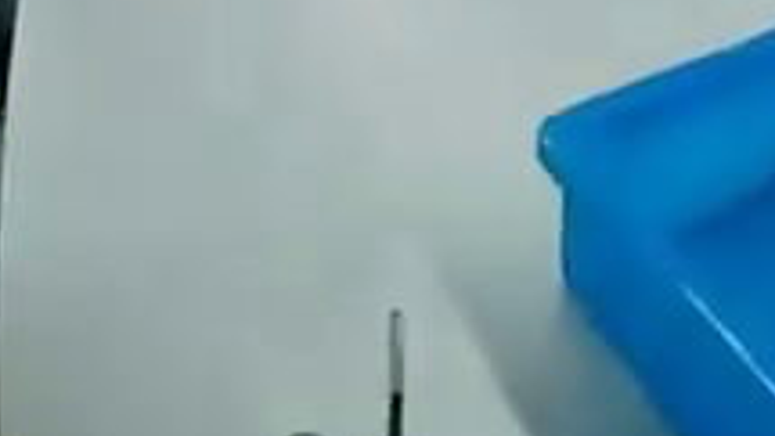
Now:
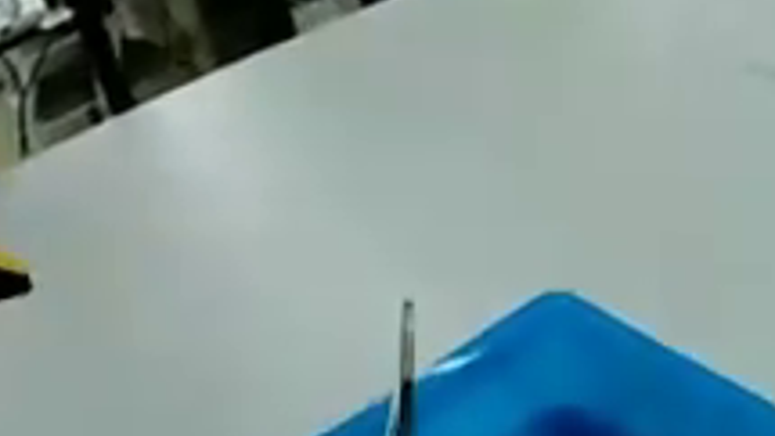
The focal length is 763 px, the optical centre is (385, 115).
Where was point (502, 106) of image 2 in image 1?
out of view
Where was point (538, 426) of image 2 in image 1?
out of view
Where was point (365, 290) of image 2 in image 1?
[572, 3]
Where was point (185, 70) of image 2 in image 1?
out of view
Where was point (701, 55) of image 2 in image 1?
out of view
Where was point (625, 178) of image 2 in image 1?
out of view
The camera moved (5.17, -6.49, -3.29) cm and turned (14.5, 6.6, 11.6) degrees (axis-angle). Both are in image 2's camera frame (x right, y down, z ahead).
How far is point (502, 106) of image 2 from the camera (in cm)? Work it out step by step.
Same point in image 1: out of view, so can't triangulate
Depth ≈ 53.1 cm
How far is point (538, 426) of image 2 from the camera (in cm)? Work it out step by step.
Same point in image 1: out of view, so can't triangulate
Depth ≈ 25.9 cm
